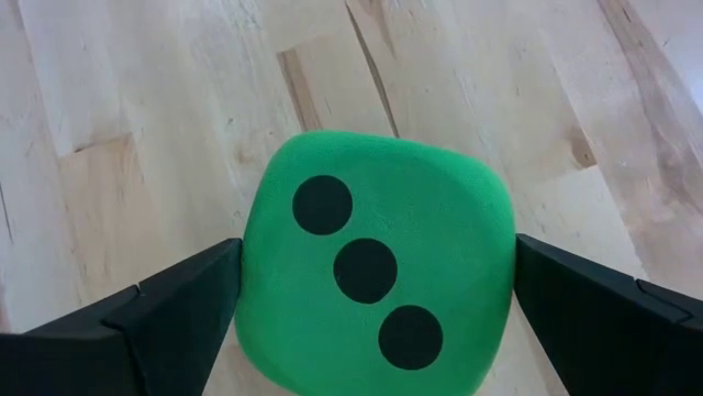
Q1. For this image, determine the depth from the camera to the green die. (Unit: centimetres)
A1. 9.9 cm

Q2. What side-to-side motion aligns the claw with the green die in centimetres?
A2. 0.4 cm to the left

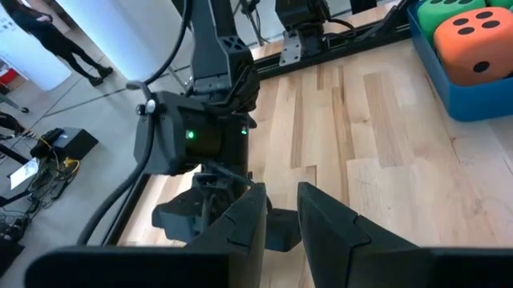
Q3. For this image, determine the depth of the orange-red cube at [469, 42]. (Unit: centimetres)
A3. 32.7 cm

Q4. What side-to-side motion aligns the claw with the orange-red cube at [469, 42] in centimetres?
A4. 25.7 cm to the right

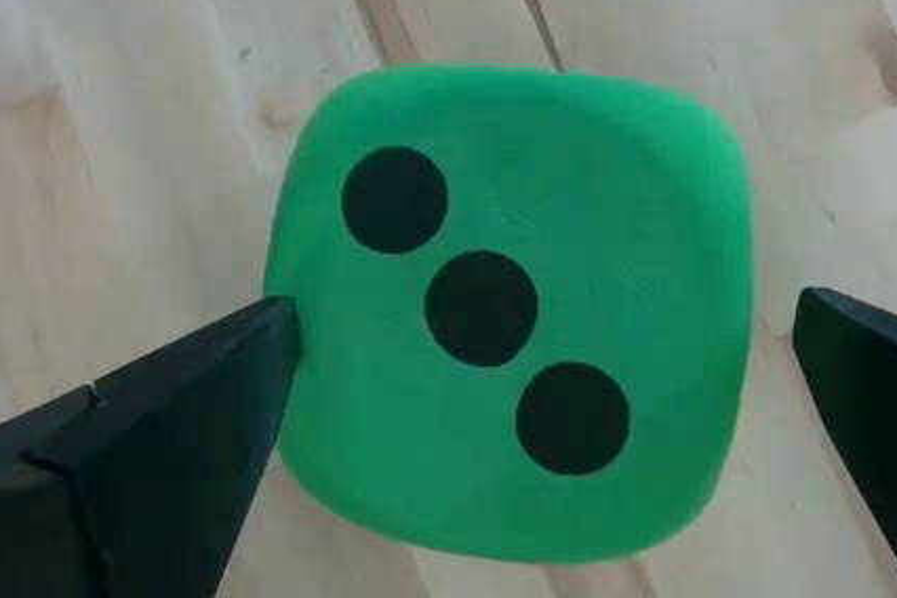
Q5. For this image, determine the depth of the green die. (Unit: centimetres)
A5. 10.5 cm

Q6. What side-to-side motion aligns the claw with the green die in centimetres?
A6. 0.8 cm to the left

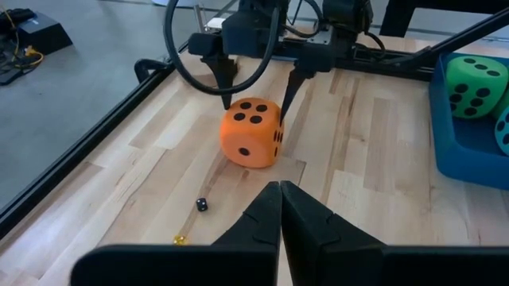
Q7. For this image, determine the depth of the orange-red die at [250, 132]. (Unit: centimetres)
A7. 34.9 cm

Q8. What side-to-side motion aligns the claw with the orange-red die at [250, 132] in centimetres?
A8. 1.9 cm to the left

